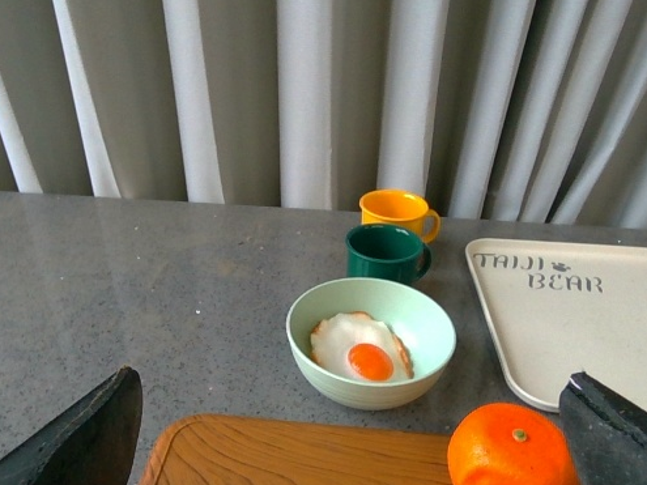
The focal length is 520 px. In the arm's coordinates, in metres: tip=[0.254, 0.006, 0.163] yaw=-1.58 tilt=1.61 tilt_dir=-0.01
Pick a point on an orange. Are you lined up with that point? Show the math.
Orange: pixel (511, 466)
Where the gripper would land if it went straight down: below the image
Gap right in the image ≈ 0.113 m
Gap up in the image ≈ 0.125 m
Image right, in the arm's axes = (cos(yaw), sin(yaw)) = (cos(-1.58), sin(-1.58)) = (-0.009, -1.000)
Image up, in the arm's axes = (-sin(yaw), cos(yaw)) = (1.000, -0.009)
Move = gap right × image right + gap up × image up = 0.113 × (-0.009, -1.000) + 0.125 × (1.000, -0.009) = (0.124, -0.114) m
Target = tip + move = (0.254, 0.006) + (0.124, -0.114) = (0.378, -0.108) m
Length of the move = √(0.124² + (-0.114)²) = 0.168 m
Lined up (within 0.02 m)? 0.168 ≥ 0.02, so no
